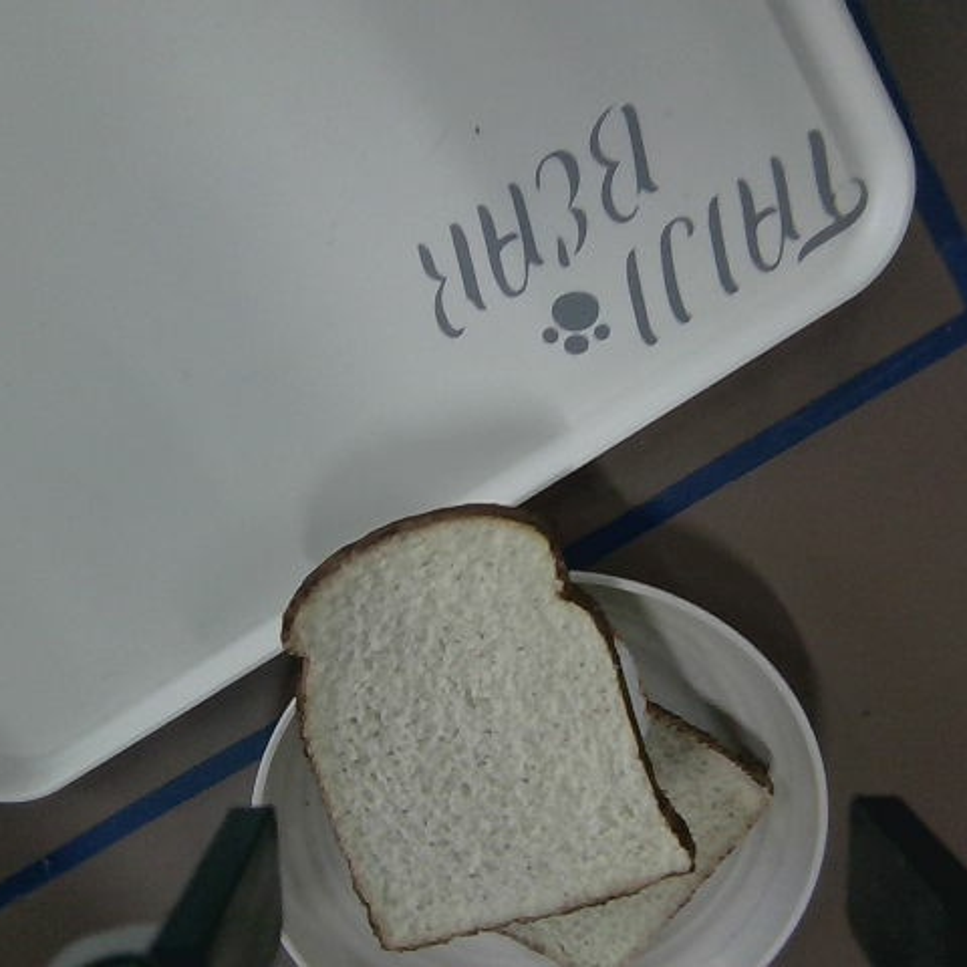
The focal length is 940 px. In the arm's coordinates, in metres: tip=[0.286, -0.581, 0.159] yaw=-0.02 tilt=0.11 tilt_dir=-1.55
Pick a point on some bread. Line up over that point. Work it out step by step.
Bread: at (476, 754)
Going straight down, the gripper lands at: (525, 587)
Error right in the picture ≈ -0.016 m
Error up in the picture ≈ -0.054 m
Picture right, in the arm's axes = (cos(yaw), sin(yaw)) = (cos(-0.02), sin(-0.02)) = (1.000, -0.020)
Picture up, in the arm's axes = (-sin(yaw), cos(yaw)) = (0.020, 1.000)
Move = error right × picture right + error up × picture up = -0.016 × (1.000, -0.020) + (-0.054) × (0.020, 1.000) = (-0.017, -0.054) m
Target = tip + move = (0.286, -0.581) + (-0.017, -0.054) = (0.269, -0.635) m
Distance to move = √((-0.017)² + (-0.054)²) = 0.057 m
Lined up before the move (within 0.02 m)? 0.057 ≥ 0.02, so no
